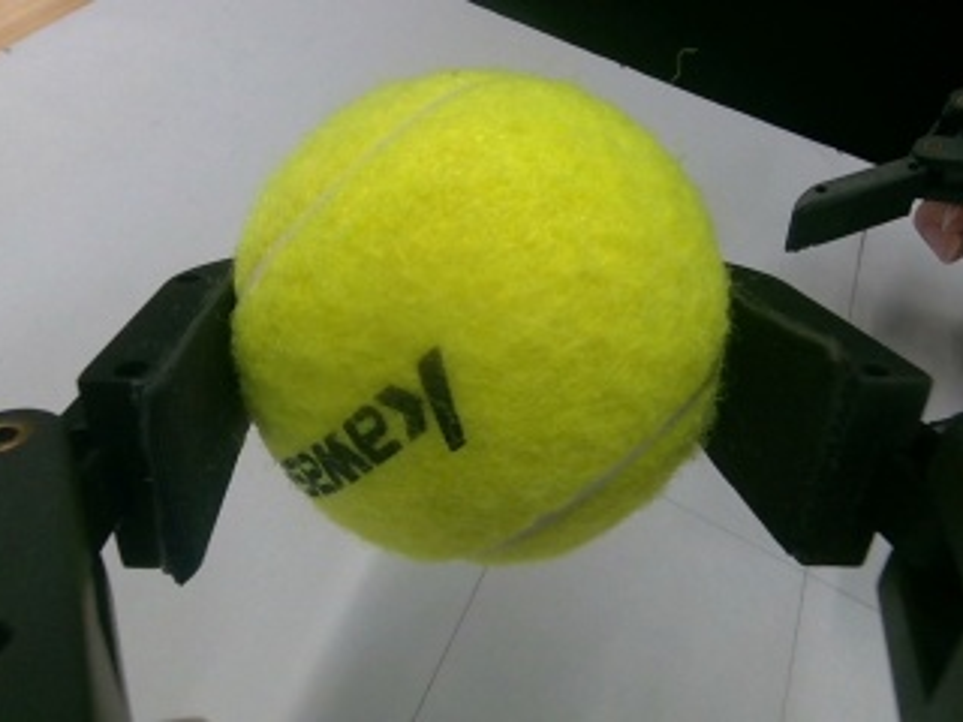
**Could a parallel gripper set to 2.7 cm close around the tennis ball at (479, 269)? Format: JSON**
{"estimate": false}

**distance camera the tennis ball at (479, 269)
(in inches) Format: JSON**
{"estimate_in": 2.9}

